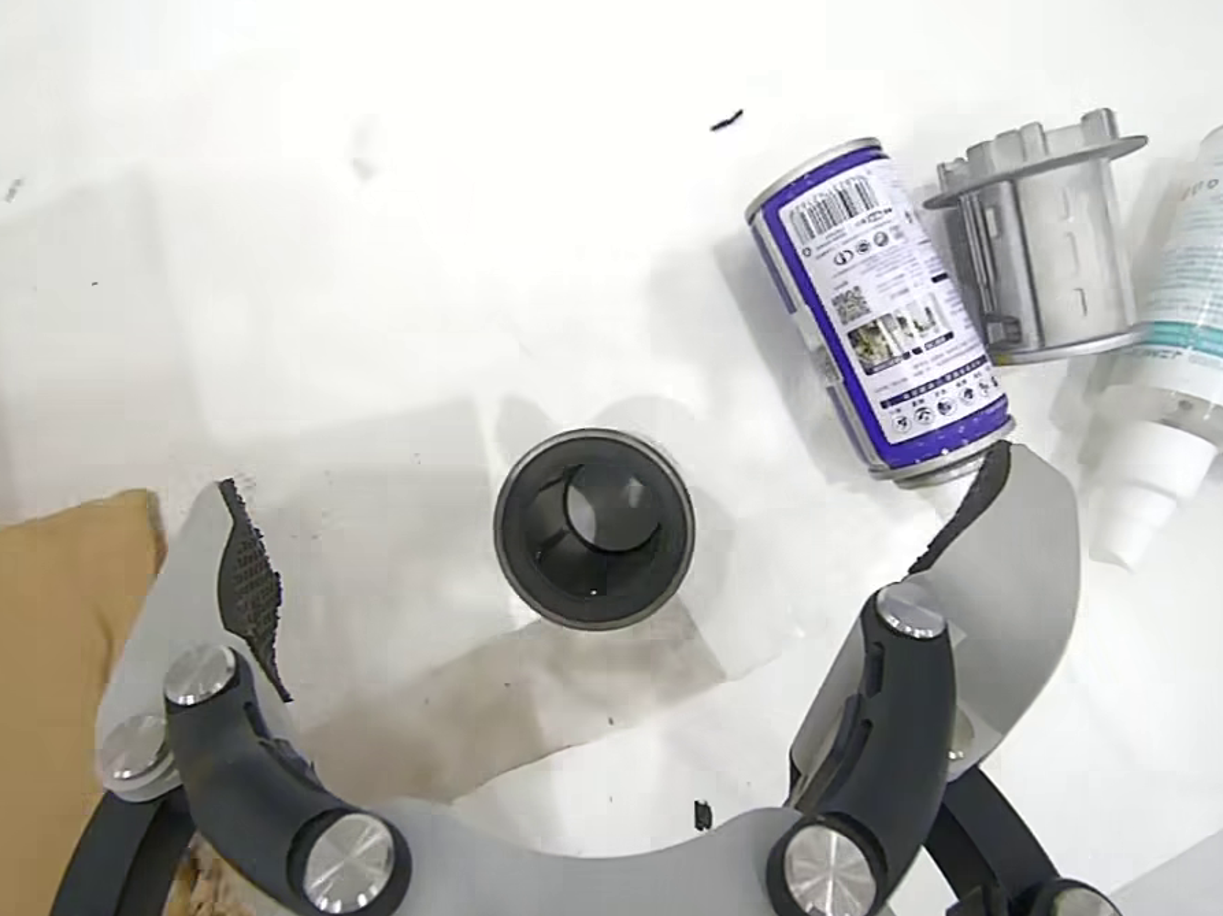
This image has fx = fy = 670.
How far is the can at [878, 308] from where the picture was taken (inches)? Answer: 7.1in
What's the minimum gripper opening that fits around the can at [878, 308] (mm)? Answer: 44mm
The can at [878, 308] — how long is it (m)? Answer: 0.093m
